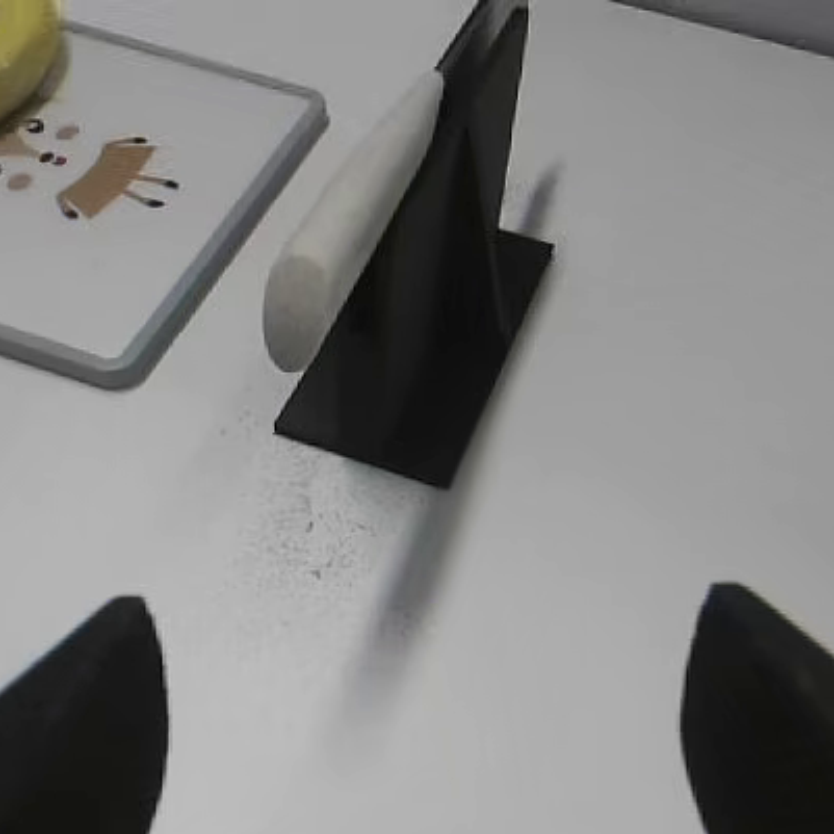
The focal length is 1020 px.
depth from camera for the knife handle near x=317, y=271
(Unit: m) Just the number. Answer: 0.266
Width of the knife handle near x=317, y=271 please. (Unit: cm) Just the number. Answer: 2.2
